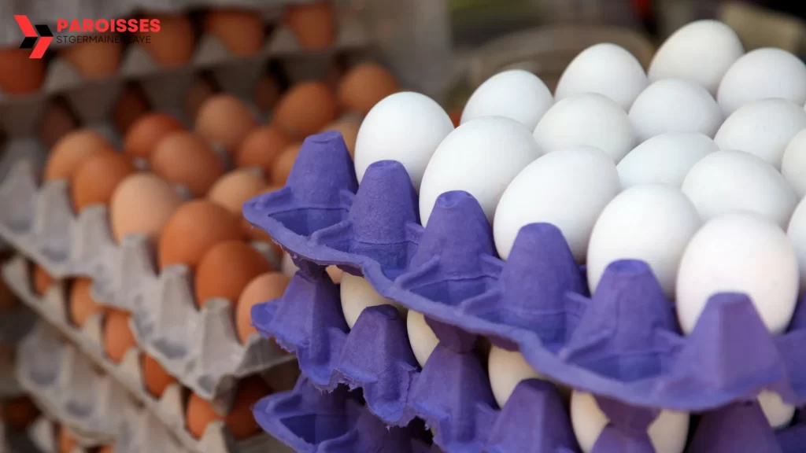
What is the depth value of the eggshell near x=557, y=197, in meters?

0.467 m.

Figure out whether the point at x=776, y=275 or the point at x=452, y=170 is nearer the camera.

The point at x=776, y=275.

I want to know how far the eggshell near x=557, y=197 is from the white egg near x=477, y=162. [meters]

0.040 m.

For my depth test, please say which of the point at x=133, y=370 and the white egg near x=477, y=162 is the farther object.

The point at x=133, y=370.

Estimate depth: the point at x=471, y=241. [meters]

0.477 m.

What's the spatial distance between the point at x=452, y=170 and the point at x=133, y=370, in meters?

0.281 m.

